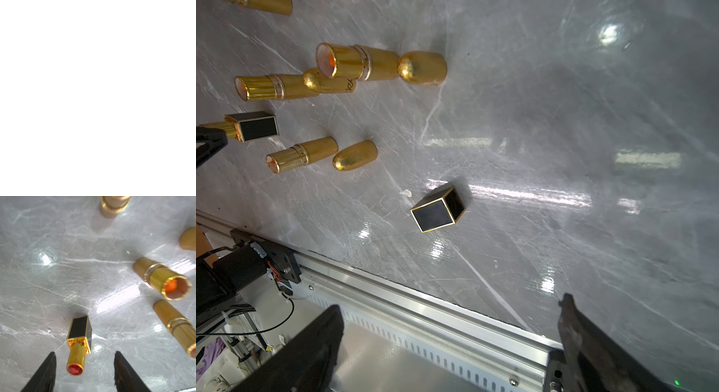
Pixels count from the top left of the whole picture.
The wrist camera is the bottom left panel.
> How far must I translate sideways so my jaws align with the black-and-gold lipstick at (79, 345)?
left 0.007m
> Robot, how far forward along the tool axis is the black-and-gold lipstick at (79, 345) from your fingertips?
0.022m
